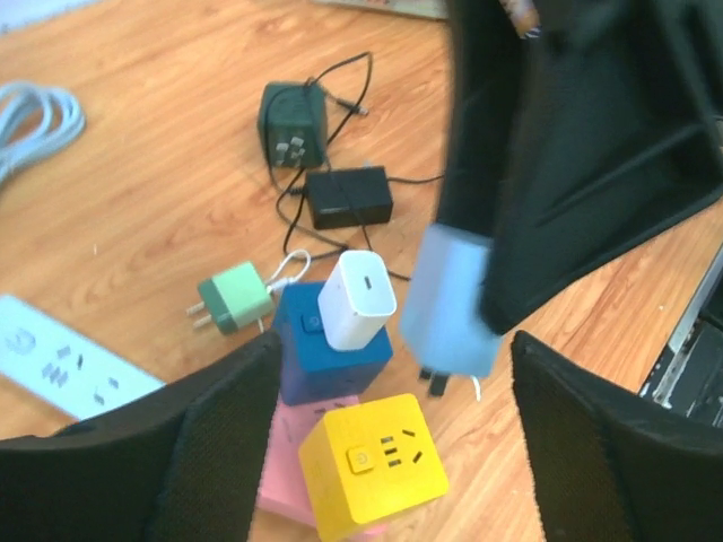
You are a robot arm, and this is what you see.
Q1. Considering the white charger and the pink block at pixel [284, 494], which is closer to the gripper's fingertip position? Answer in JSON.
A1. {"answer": "white charger"}

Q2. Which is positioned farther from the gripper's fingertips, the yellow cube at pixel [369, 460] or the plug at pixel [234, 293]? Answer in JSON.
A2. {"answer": "plug"}

